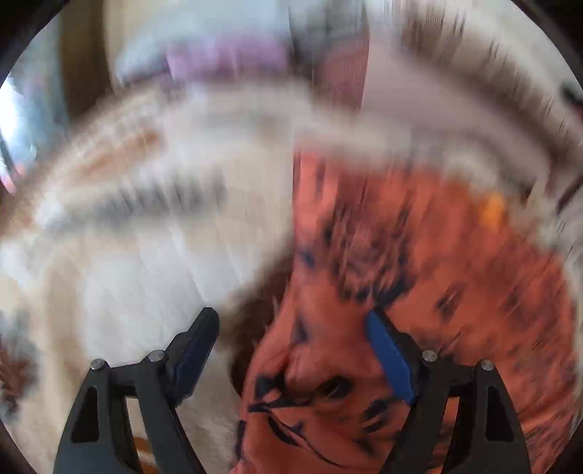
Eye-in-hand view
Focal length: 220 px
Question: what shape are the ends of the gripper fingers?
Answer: The finger ends are narrow with rounded tips.

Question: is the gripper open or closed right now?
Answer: open

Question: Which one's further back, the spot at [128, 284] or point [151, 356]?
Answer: Farther: the spot at [128, 284]

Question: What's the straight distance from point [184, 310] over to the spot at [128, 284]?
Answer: Close to 4.5 cm.

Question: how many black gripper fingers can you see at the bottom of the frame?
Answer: two

